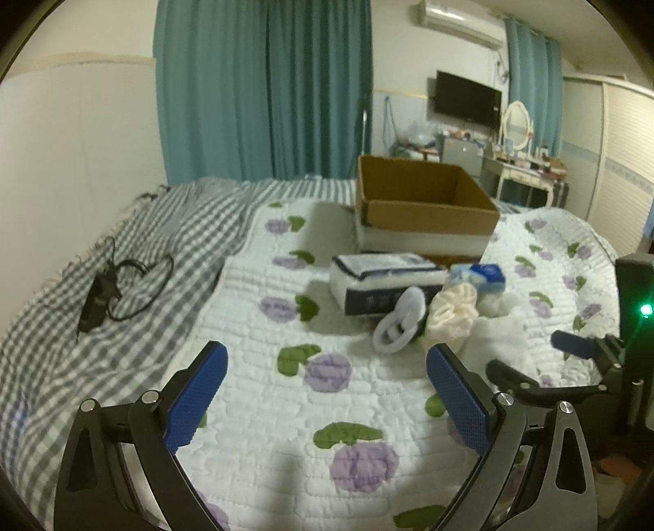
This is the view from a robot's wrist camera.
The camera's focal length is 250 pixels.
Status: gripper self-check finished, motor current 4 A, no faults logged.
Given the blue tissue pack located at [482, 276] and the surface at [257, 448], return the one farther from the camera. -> blue tissue pack located at [482, 276]
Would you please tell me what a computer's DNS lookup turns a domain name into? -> An IP address
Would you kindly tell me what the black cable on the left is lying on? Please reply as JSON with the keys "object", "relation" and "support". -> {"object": "black cable", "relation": "on", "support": "checked blanket"}
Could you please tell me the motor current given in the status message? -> 4 A
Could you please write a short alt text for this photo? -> Two robot grippers with blue pads reach over a bed holding an open cardboard box and some small items.
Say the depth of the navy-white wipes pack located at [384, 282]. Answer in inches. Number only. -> 9.6
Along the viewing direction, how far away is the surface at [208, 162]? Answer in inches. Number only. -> 42.1
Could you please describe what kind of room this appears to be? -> It appears to be a bedroom with teal curtains, a wall-mounted screen and an air conditioner.
